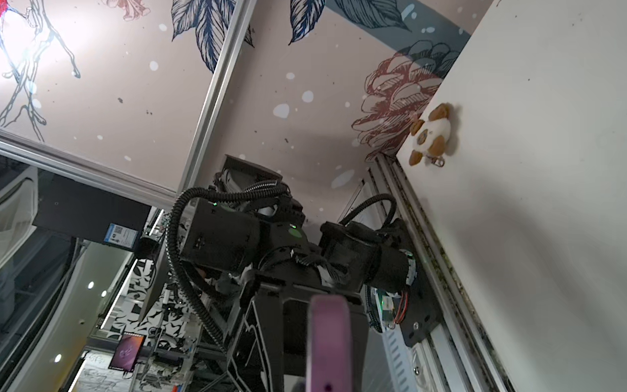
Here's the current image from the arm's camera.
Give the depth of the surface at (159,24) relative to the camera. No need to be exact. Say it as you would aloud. twenty-four inches
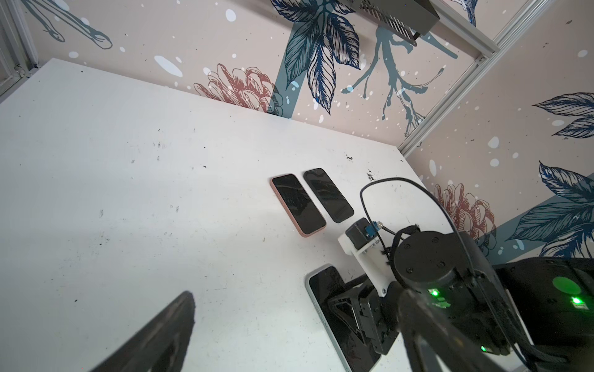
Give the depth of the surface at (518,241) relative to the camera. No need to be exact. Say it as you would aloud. twenty-four inches
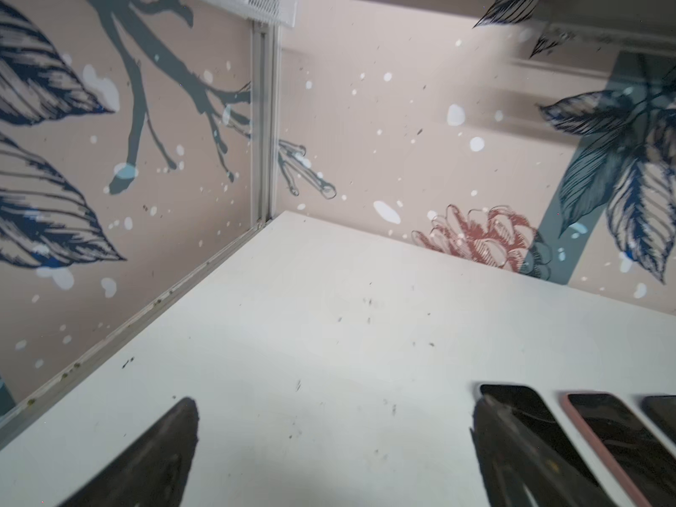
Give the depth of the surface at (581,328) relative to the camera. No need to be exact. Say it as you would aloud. eighteen inches
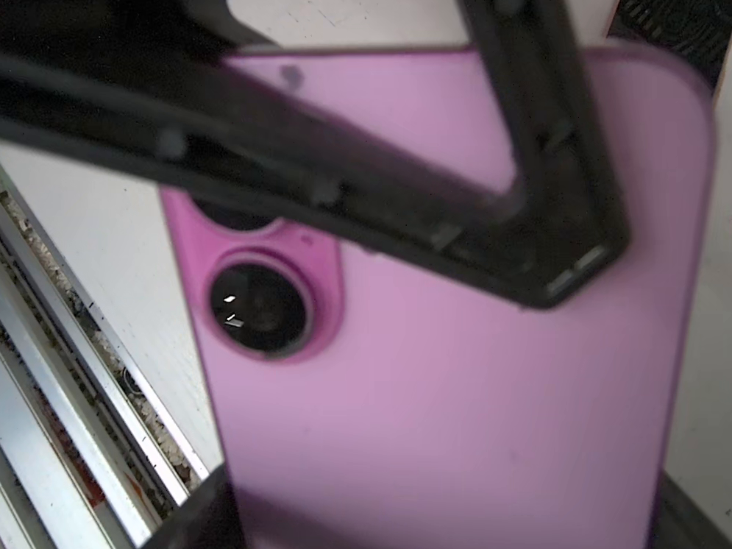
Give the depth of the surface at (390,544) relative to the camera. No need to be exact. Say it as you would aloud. three inches
